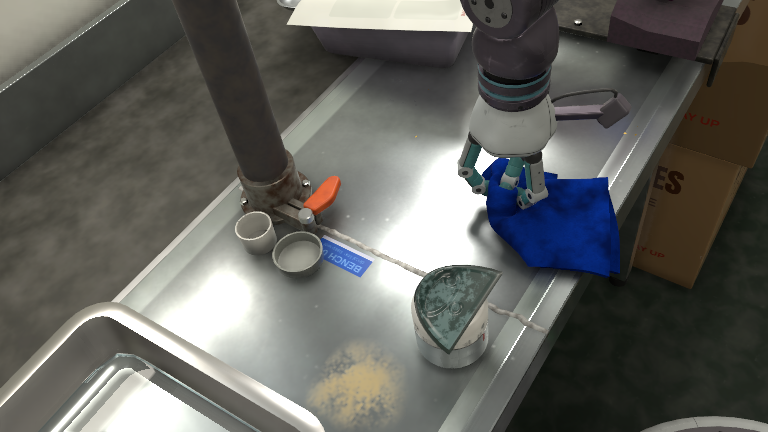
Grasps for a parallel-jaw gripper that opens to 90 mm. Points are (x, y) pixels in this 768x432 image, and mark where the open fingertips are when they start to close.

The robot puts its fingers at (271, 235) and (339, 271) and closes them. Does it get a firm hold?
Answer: No

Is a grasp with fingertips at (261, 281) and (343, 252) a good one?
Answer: Yes

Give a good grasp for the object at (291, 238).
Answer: [[265, 270], [333, 245]]

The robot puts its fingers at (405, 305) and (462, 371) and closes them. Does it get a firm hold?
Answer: Yes

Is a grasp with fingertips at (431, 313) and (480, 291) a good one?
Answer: No

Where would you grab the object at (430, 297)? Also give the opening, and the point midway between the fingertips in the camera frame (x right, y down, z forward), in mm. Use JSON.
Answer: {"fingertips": [[411, 294], [490, 346]], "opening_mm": 81, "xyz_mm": [54, 85, 559]}

